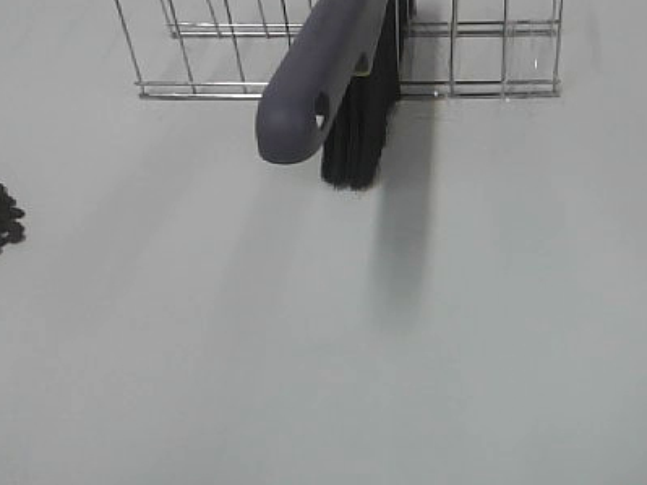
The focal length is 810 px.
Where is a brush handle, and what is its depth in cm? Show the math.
Position in the image: (336, 41)
Endpoints: (291, 48), (348, 82)
Apparent size = sqrt((348 - 291)^2 + (82 - 48)^2) = 66 px
Physical size ≈ 3.0 cm
Distance from the camera = focal length * physical size / apparent size = 810 * 3.0 / 66 = 36.8 cm
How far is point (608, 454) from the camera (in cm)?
39.4
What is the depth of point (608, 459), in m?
0.392
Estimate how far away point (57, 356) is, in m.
0.440
